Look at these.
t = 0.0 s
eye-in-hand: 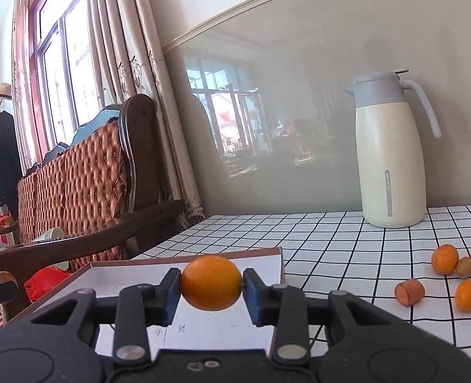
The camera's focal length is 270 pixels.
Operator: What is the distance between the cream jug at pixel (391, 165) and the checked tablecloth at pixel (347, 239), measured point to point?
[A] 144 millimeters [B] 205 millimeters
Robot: [A] 144 millimeters
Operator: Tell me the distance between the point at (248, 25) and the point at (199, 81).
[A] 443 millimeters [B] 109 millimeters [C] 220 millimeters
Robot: [C] 220 millimeters
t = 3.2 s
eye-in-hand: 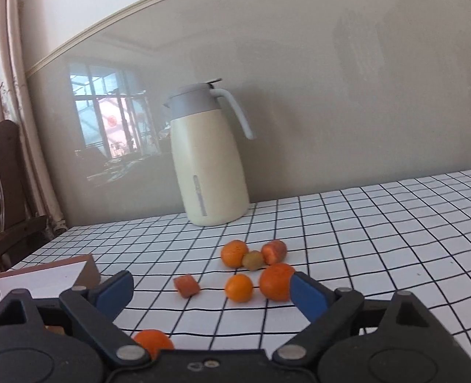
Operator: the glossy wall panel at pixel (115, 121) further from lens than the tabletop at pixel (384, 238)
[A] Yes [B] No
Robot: [A] Yes
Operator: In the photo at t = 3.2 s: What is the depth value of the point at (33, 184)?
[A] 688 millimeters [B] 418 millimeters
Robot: [A] 688 millimeters
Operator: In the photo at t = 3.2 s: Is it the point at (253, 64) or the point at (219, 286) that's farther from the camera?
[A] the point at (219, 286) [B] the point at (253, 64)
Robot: [B] the point at (253, 64)
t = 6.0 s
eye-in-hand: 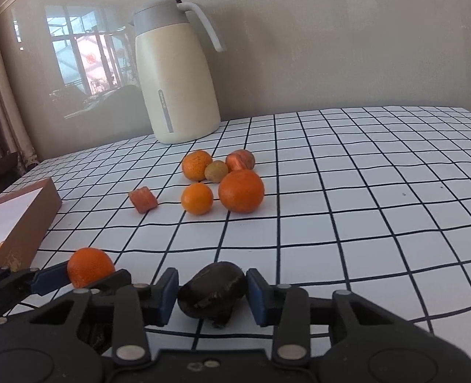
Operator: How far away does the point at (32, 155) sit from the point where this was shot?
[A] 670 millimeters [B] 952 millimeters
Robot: [A] 670 millimeters
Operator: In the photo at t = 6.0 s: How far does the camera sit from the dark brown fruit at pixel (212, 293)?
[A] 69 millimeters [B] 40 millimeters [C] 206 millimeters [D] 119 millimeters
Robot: [D] 119 millimeters
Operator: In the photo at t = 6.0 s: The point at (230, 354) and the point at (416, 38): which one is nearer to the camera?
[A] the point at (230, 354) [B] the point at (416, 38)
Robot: [A] the point at (230, 354)
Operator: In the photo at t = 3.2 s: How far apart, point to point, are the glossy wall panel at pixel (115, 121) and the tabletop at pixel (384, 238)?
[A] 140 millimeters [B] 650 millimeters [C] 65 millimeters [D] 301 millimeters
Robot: [B] 650 millimeters
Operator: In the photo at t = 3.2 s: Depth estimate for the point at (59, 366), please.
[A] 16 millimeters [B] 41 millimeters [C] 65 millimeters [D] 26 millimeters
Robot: [B] 41 millimeters
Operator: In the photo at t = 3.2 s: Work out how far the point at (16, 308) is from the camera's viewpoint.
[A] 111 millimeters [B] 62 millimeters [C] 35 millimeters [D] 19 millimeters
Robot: [B] 62 millimeters
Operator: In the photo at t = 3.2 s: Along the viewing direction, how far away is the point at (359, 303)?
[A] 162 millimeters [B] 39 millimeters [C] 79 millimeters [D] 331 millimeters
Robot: [C] 79 millimeters
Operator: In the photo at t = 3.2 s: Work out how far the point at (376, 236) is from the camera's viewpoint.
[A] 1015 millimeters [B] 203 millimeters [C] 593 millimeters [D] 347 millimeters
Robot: [D] 347 millimeters
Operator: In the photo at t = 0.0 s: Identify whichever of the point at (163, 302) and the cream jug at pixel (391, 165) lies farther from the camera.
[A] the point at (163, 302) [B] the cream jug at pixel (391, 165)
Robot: [B] the cream jug at pixel (391, 165)
